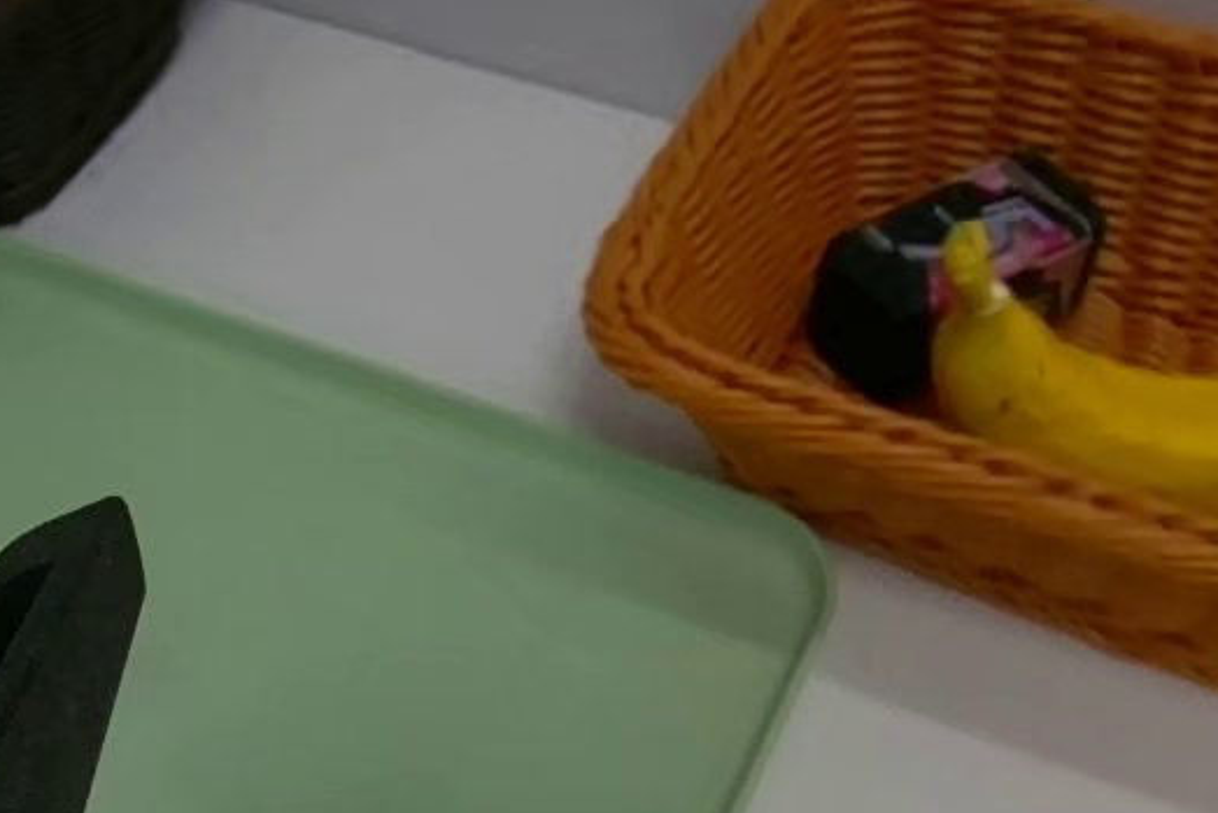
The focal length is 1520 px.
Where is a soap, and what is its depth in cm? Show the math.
Location: (881, 290)
Endpoints: (819, 350), (1092, 200)
Apparent span = √((1092 - 819)² + (350 - 200)²) = 311 px
Actual span ≈ 9.1 cm
Depth = focal length · actual span / apparent span = 1520 · 9.1 / 311 = 44.5 cm
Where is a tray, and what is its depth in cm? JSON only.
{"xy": [478, 620], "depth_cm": 43.2}
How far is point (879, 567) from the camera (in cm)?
44.3
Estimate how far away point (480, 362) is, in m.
0.492
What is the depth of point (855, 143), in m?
0.487
